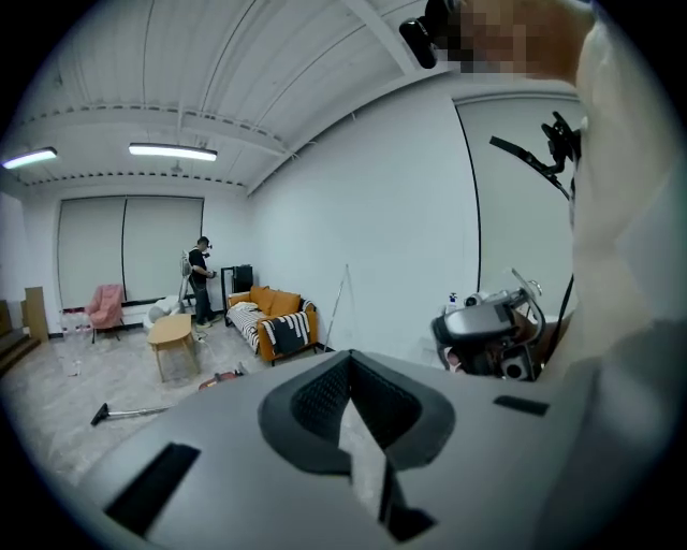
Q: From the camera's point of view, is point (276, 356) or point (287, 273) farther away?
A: point (287, 273)
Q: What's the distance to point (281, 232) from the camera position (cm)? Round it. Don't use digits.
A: two hundred forty-one centimetres
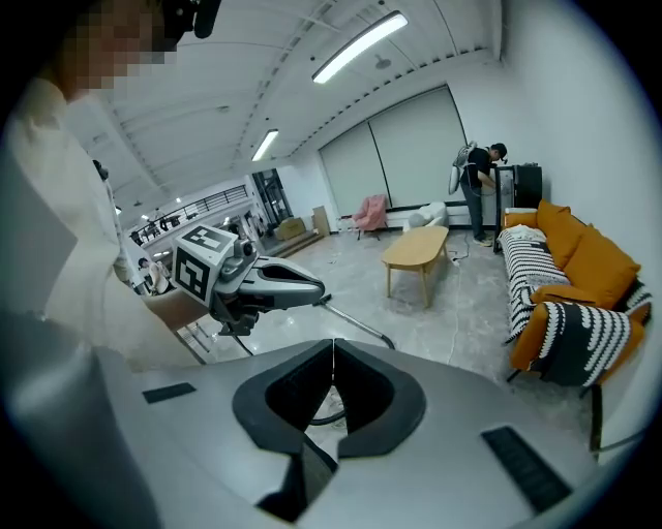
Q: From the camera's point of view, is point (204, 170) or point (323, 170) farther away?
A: point (323, 170)
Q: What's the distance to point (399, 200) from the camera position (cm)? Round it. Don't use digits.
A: three hundred twenty-two centimetres
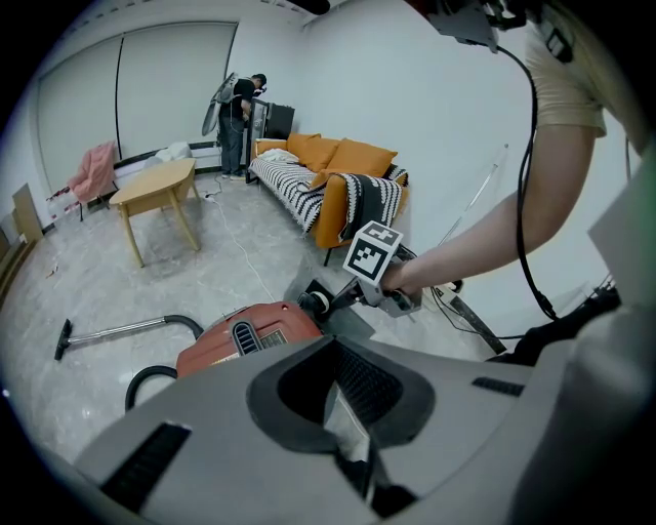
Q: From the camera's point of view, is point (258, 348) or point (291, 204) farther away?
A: point (291, 204)
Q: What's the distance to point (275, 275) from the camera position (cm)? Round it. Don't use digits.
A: eighty-seven centimetres
